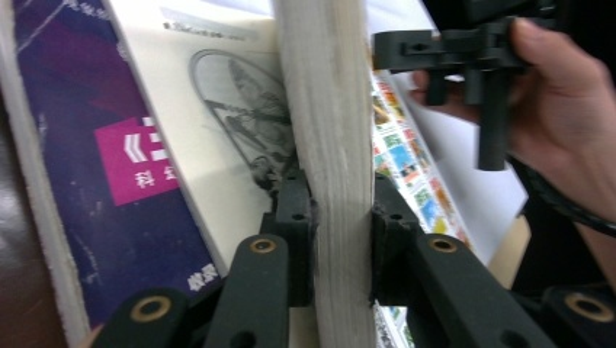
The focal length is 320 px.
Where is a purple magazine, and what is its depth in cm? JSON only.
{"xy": [109, 145], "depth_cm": 9.3}
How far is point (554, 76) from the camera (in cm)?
20.2
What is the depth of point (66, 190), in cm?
8.0
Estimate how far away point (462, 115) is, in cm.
27.1
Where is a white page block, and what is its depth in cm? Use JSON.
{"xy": [324, 109], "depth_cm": 9.1}
